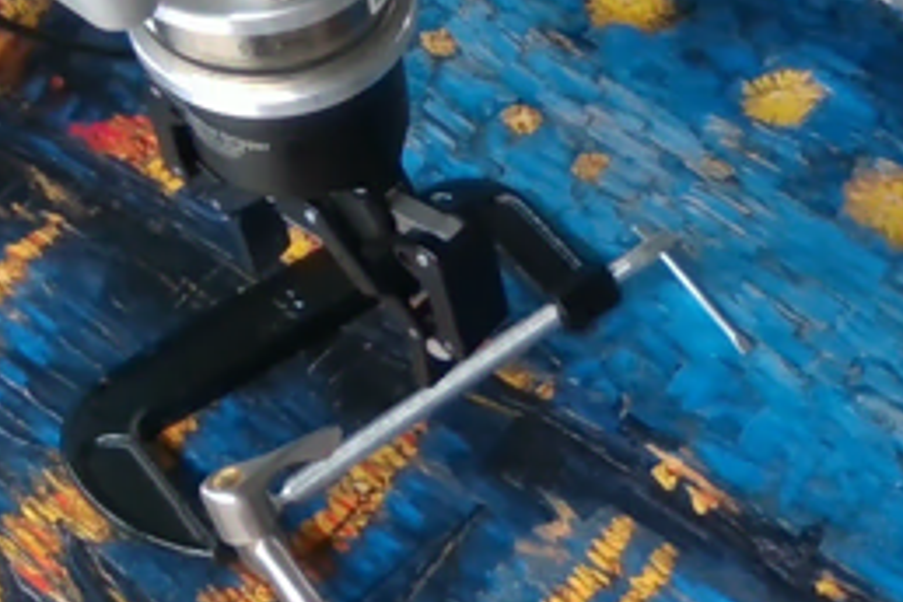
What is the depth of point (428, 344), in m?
0.600
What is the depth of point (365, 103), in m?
0.510
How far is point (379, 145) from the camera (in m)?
0.528
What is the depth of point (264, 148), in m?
0.506
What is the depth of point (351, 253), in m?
0.563
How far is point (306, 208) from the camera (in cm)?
55.3
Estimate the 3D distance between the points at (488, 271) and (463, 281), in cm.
1.3
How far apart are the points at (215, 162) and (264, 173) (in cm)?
1.9
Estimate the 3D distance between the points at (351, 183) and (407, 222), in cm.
2.3
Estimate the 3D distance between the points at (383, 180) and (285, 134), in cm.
4.6
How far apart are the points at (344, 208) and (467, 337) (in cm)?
6.2
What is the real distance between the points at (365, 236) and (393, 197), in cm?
1.9
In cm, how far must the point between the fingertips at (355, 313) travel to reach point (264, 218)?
5.1
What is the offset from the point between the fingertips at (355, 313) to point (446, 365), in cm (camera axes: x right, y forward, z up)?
4.1, -3.5, -2.3
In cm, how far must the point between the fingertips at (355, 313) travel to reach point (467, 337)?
8.9
